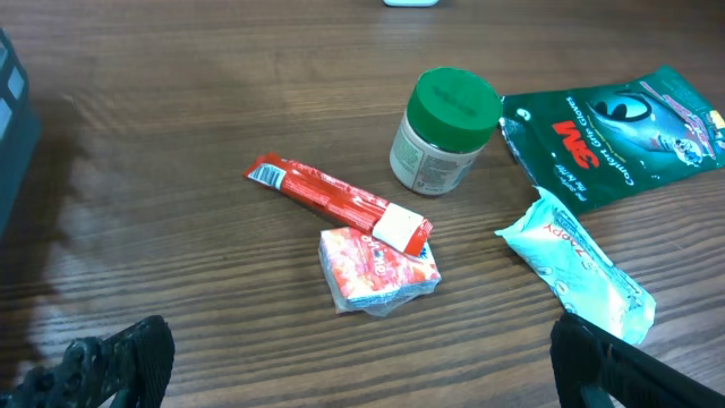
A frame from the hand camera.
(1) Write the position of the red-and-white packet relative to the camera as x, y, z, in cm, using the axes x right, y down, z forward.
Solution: (1.0, 0.8, 25.2)
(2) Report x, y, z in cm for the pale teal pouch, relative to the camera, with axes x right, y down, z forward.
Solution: (17.2, 6.3, 27.0)
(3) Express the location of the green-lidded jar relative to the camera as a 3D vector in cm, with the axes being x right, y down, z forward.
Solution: (5.7, -5.4, 24.7)
